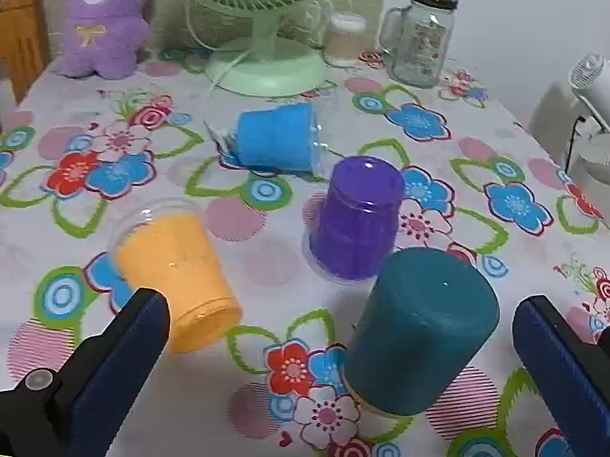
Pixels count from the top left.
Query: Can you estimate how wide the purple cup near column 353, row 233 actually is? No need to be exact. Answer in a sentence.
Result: From the image, the width of the purple cup near column 353, row 233 is estimated at 2 inches.
